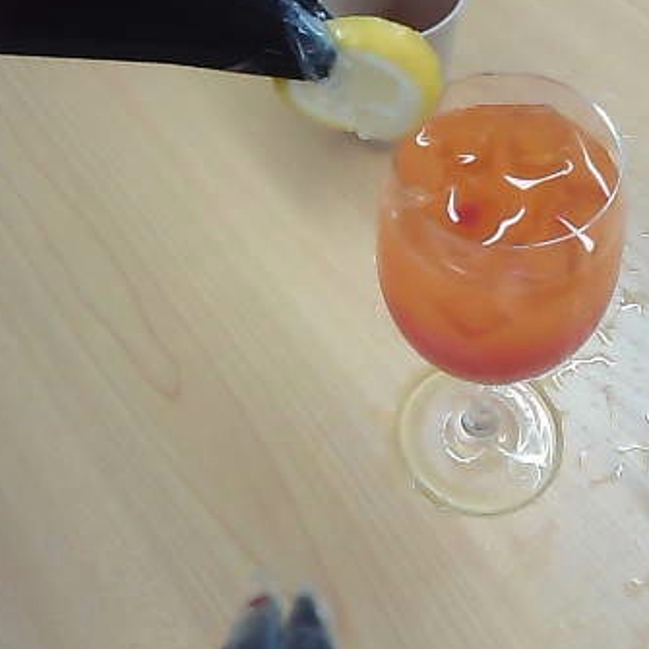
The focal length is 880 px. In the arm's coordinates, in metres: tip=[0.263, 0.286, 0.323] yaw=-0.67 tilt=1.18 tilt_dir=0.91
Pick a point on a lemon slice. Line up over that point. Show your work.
Lemon slice: at (382, 86)
Going straight down, the gripper lands: below the picture
Offset right in the picture ≈ 0.008 m
Offset up in the picture ≈ 0.141 m
Picture right, in the arm's axes = (cos(yaw), sin(yaw)) = (cos(-0.67), sin(-0.67)) = (0.784, -0.621)
Picture up, in the arm's axes = (-sin(yaw), cos(yaw)) = (0.621, 0.784)
Move = offset right × picture right + offset up × picture up = 0.008 × (0.784, -0.621) + 0.141 × (0.621, 0.784) = (0.094, 0.106) m
New position = tip + move = (0.263, 0.286) + (0.094, 0.106) = (0.357, 0.392) m
Distance to move = √(0.094² + 0.106²) = 0.142 m
Lined up to begin with (within 0.02 m)? 0.142 ≥ 0.02, so no
